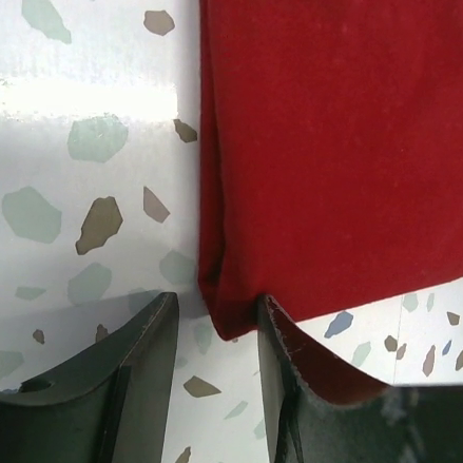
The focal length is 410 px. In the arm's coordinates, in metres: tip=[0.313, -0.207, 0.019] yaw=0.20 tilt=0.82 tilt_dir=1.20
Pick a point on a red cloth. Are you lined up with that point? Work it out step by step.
Red cloth: pixel (381, 115)
Going straight down, the gripper lands at: (205, 296)
Gap right in the picture: about 0.080 m
Gap up in the picture: about 0.071 m
Picture right, in the arm's axes = (cos(yaw), sin(yaw)) = (cos(0.20), sin(0.20)) = (0.980, 0.199)
Picture up, in the arm's axes = (-sin(yaw), cos(yaw)) = (-0.199, 0.980)
Move = gap right * picture right + gap up * picture up = 0.080 * (0.980, 0.199) + 0.071 * (-0.199, 0.980) = (0.064, 0.085) m
Goal = tip + move = (0.313, -0.207) + (0.064, 0.085) = (0.377, -0.122) m
Distance to move = sqrt(0.064^2 + 0.085^2) = 0.106 m
Lined up (within 0.02 m)? 0.106 >= 0.02, so no
